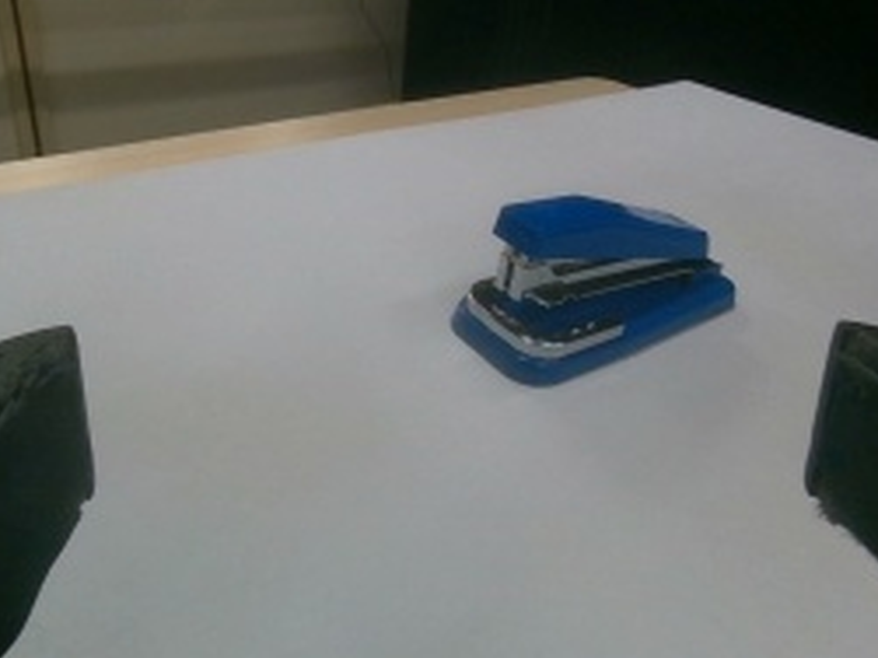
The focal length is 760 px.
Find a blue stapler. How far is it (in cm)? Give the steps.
Pixel: (610, 278)
Edges: (456, 330), (692, 224)
Span in the image = √((692 − 456)² + (330 − 224)²) = 259 px
Physical span ≈ 11.3 cm
Distance = focal length × physical span / span in the image = 760 × 11.3 / 259 = 33.2 cm
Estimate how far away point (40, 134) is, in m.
1.465
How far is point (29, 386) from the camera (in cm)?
7.4
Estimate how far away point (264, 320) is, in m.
0.319
